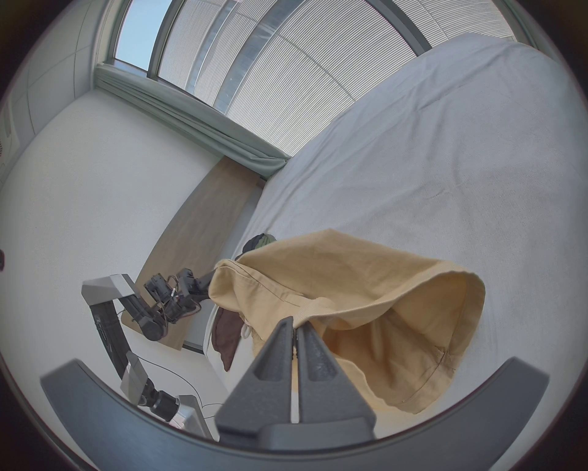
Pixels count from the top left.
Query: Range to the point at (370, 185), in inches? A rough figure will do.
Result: That's 13 inches.
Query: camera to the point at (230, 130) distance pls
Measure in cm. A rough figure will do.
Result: Its depth is about 107 centimeters.
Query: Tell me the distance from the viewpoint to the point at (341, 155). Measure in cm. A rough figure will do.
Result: Roughly 52 centimeters.
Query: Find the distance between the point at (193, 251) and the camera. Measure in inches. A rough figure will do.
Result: It's roughly 36 inches from the lens.
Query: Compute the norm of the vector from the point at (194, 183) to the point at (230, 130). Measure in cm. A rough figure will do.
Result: About 51 centimeters.
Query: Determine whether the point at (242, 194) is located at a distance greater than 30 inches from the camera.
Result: yes
